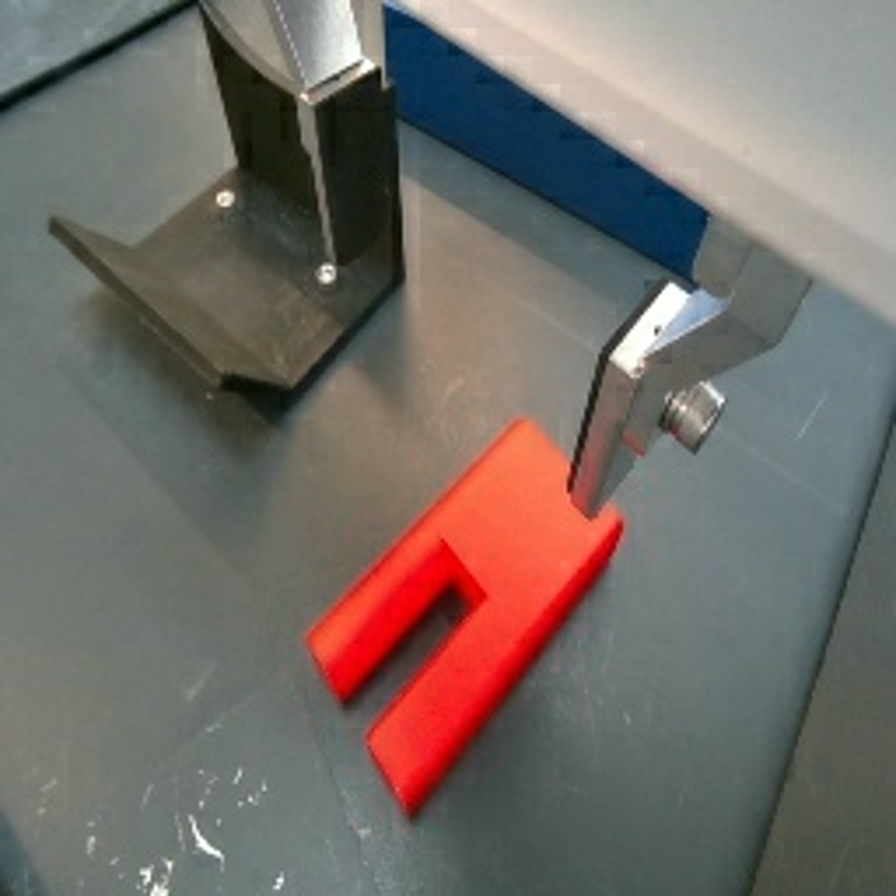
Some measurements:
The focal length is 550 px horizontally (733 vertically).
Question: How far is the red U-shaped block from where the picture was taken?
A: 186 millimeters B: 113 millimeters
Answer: A

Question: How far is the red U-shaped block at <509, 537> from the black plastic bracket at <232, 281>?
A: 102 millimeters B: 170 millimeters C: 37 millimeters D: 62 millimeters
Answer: B

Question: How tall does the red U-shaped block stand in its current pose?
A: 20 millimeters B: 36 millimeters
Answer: A

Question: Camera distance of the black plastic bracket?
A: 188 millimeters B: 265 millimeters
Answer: B

